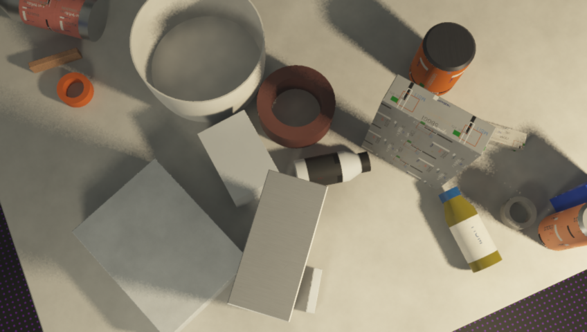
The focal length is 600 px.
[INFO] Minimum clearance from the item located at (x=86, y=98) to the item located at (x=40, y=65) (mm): 26
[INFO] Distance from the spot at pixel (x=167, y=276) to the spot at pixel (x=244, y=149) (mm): 202
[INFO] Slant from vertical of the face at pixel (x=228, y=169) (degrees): 90
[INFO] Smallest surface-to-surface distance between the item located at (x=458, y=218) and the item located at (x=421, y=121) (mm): 9
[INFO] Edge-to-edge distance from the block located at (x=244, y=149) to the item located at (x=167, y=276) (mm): 38
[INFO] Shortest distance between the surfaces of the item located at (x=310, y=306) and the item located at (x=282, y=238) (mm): 14
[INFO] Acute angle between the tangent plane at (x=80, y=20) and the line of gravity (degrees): 58
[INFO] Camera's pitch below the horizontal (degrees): 77
